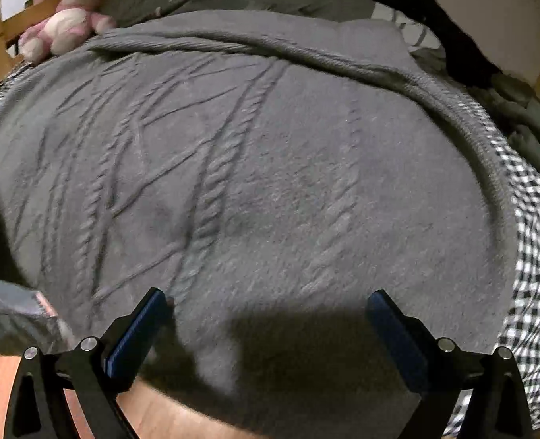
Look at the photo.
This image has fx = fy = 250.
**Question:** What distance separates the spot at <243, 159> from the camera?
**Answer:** Approx. 13 cm

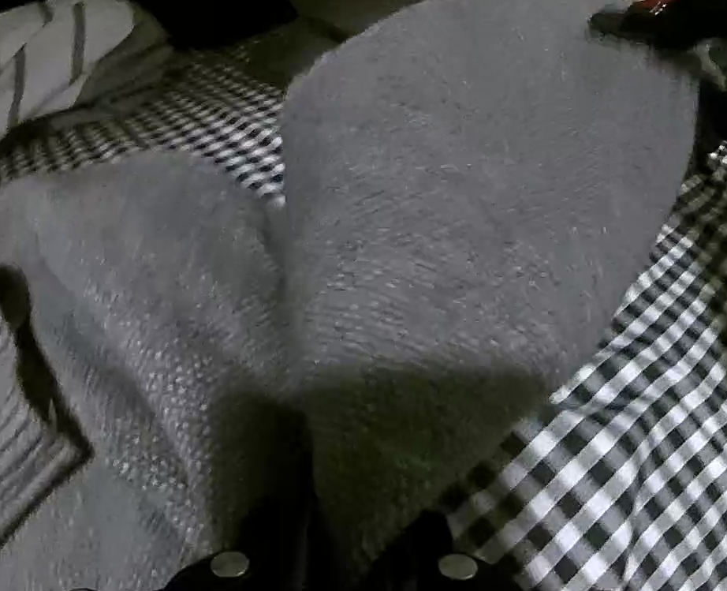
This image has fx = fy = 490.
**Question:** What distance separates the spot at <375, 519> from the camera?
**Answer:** Approx. 9 cm

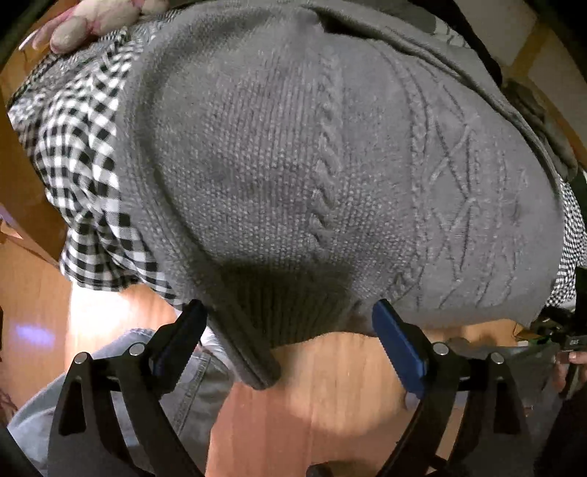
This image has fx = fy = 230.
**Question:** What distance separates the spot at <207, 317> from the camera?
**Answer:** Approx. 10 cm

